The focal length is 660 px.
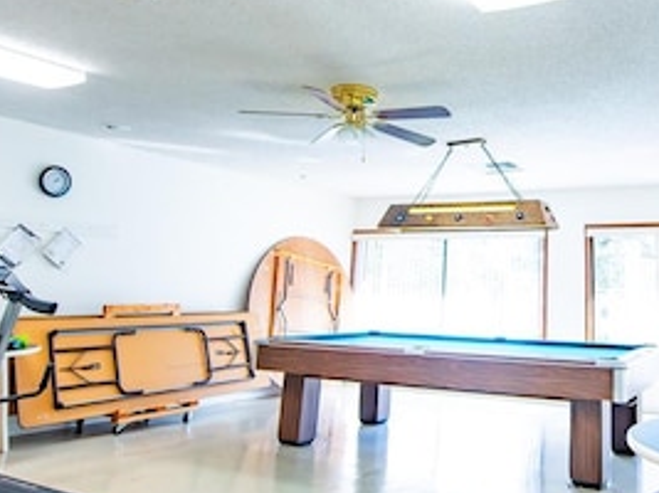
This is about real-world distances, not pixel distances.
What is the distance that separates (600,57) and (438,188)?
186 inches

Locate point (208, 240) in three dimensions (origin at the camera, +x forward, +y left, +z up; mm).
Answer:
(7620, 1165, 111)

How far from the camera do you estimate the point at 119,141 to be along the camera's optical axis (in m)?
6.72

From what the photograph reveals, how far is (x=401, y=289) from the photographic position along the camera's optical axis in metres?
8.96

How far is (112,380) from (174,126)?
2.09 metres

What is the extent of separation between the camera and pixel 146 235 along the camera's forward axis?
7084mm

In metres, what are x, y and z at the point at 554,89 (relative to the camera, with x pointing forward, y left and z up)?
(3.94, -1.42, 1.00)

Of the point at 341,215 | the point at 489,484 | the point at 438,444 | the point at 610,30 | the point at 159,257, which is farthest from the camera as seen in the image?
the point at 341,215

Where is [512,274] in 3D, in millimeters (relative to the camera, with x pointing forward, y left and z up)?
(7943, -2259, -349)

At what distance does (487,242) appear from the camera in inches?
324

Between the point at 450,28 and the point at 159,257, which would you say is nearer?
the point at 450,28

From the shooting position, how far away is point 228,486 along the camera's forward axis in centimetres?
431

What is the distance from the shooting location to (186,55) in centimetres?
402

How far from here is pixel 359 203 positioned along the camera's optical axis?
9.39 m

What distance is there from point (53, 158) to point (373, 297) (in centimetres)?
428

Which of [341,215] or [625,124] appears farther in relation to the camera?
[341,215]

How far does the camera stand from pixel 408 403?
718 cm

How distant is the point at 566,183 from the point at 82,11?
5.26m

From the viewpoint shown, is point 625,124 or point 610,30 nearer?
point 610,30

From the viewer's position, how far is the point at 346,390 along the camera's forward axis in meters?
8.03

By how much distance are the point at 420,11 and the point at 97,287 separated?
4591 mm

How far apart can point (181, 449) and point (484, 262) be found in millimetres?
4258

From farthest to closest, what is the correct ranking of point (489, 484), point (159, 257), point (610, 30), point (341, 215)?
point (341, 215), point (159, 257), point (489, 484), point (610, 30)
